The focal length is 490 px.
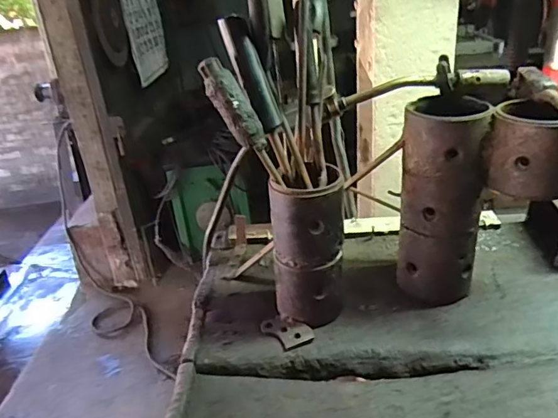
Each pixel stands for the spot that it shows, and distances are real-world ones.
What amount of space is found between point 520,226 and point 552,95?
28.2cm

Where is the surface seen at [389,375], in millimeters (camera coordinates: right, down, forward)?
(121, 182, 536)

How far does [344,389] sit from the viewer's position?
19.75 inches

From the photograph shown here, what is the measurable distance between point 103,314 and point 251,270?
5.202ft

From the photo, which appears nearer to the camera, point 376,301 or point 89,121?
point 376,301

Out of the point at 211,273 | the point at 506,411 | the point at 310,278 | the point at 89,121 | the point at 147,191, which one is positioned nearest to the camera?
the point at 506,411

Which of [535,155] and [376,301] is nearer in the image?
[535,155]

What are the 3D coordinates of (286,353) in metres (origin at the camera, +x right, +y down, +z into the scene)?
(0.009, 0.161, 0.546)

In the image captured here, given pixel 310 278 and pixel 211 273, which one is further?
pixel 211 273

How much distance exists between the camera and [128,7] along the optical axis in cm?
210.7

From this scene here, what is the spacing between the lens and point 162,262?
2.322 m

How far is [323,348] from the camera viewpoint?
0.550 meters

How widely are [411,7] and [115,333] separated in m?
1.685

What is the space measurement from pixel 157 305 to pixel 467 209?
6.380 feet

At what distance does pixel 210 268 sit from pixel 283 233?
18.7cm

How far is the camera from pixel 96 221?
7.257ft

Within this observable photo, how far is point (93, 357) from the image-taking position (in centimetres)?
186.0

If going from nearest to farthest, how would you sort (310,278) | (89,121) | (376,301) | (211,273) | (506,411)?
1. (506,411)
2. (310,278)
3. (376,301)
4. (211,273)
5. (89,121)

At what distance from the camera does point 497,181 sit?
0.516 meters

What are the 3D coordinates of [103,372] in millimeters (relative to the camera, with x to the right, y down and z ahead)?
(-642, 598, 1795)

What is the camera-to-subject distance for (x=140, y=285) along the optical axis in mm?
2291

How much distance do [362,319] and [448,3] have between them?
1.621ft

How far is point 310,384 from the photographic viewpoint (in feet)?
1.698
